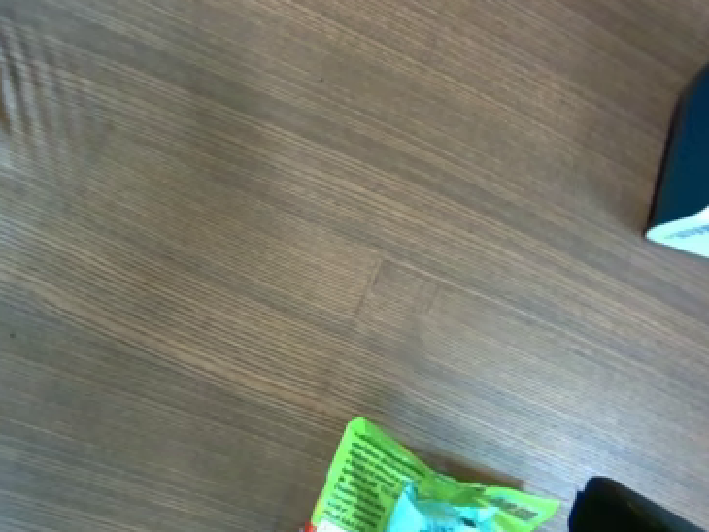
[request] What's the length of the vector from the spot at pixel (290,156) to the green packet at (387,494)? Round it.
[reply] It's about 0.19 m.
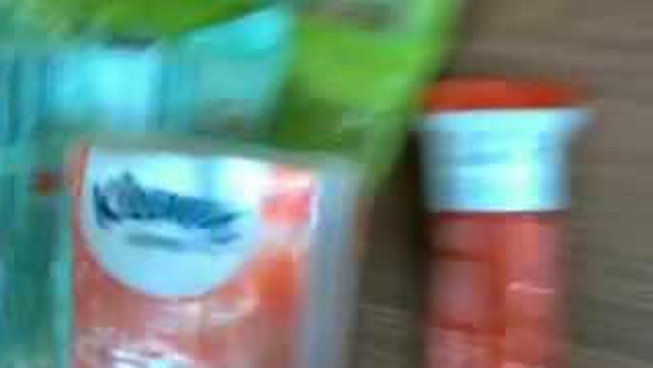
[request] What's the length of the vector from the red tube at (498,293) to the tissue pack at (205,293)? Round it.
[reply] It's about 0.09 m.
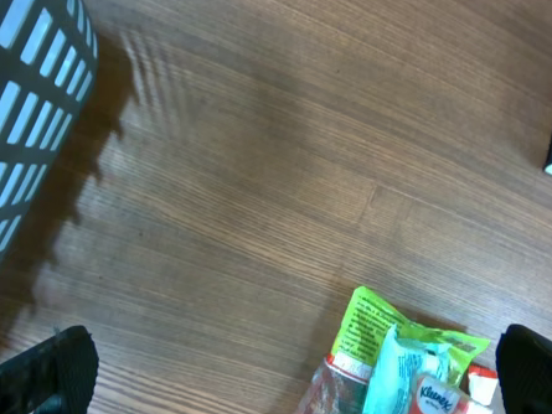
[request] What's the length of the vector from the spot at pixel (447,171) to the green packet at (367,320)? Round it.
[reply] It's about 0.15 m.
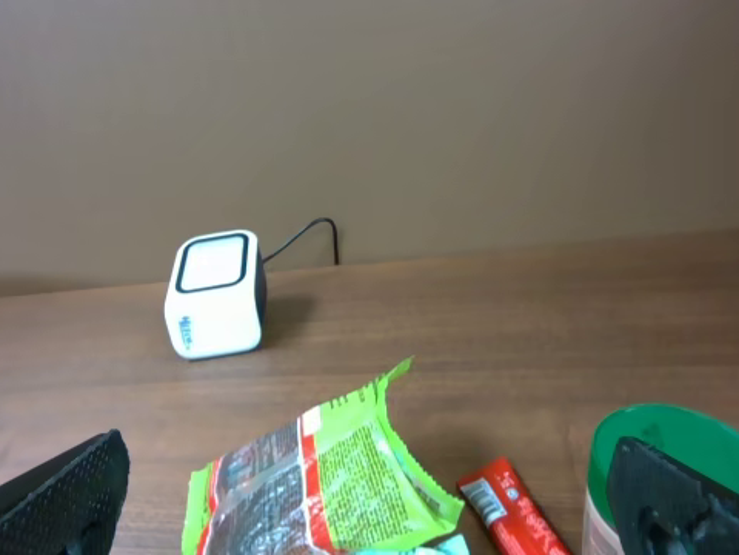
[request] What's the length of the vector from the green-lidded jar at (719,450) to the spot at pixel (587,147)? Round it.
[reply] It's about 0.41 m.
